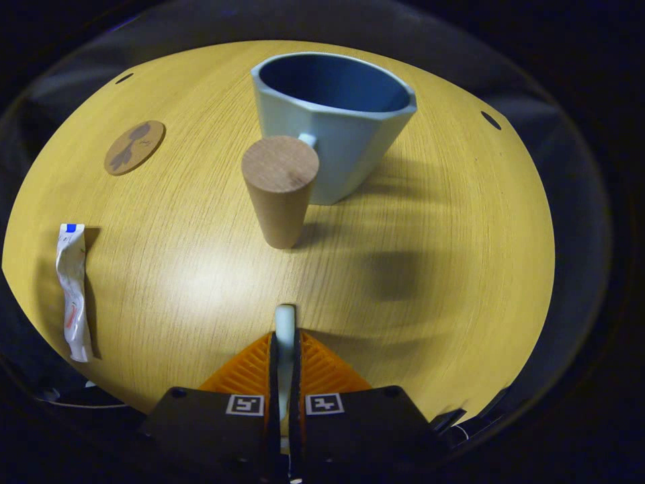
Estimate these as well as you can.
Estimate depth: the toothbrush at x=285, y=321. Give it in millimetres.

128 mm.

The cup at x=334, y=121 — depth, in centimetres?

6.5 cm.

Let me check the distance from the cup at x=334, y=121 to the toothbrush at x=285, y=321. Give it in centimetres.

12.6 cm.

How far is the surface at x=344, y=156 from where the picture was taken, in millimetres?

89 mm.

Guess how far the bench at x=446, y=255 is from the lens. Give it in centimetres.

16.5 cm.

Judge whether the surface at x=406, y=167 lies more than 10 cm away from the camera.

Yes.

